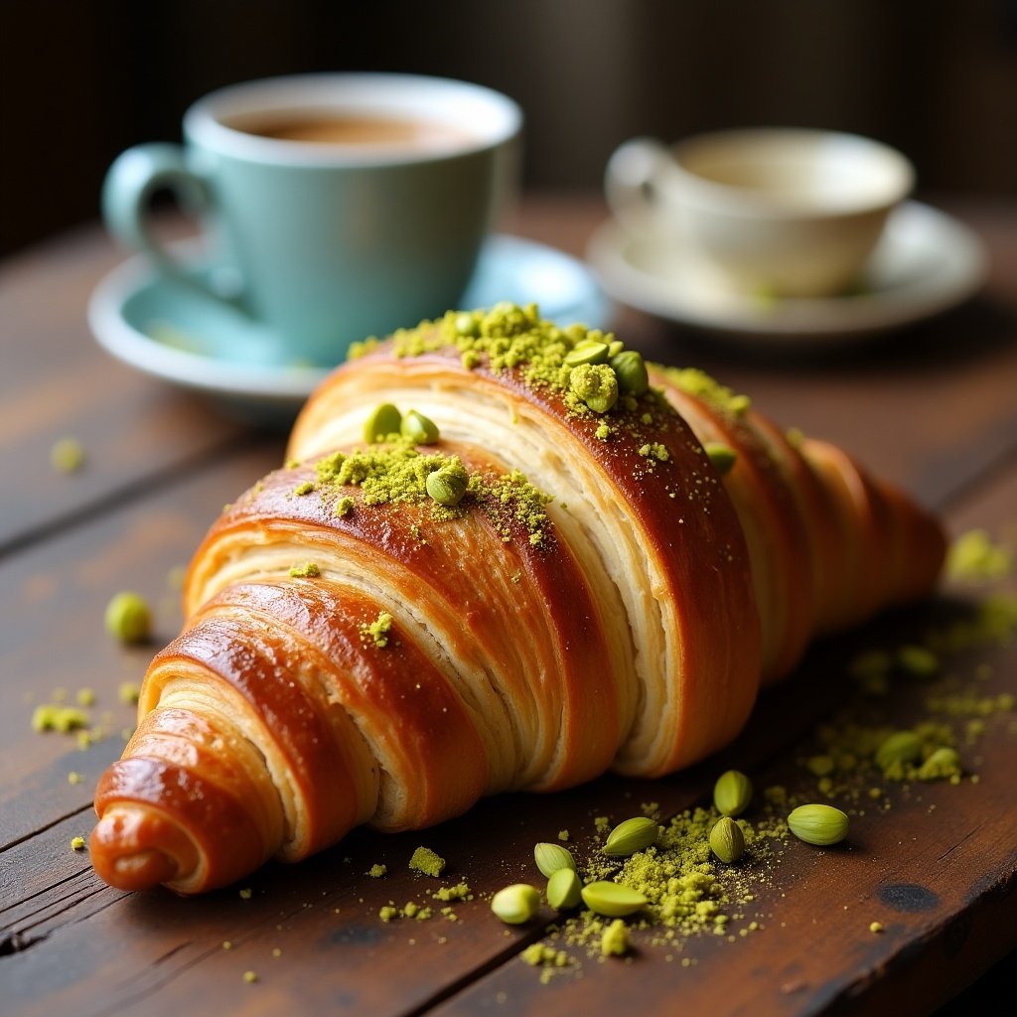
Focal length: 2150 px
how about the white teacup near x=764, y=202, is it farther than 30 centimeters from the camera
Yes
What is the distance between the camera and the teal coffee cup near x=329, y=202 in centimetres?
56.7
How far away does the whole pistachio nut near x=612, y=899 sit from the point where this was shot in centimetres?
41.0
